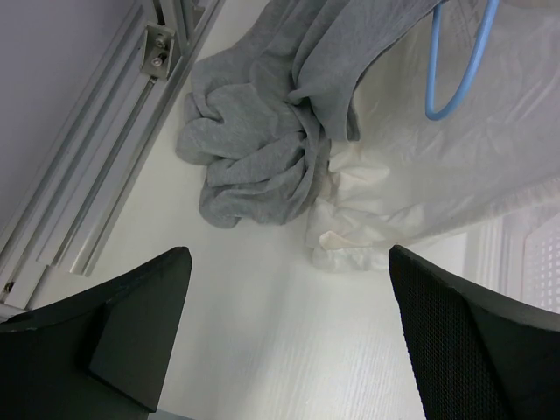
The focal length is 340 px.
how far away is the spot at pixel 129,164 from the camera in this shot
No need to be exact.
38 centimeters.
The spot at pixel 424,171 — depth? No need to be exact.
29 centimeters.
i need the depth for the spot at pixel 449,367
No need to be exact.
9 centimeters.
Camera-to-spot at pixel 54,283 range? No need to be exact.
36 centimeters.
What's the camera depth reading for the spot at pixel 494,256? No need to be exact.
45 centimeters.
Estimate how far from the lens the spot at pixel 430,248 is. No need to be exact.
44 centimeters.
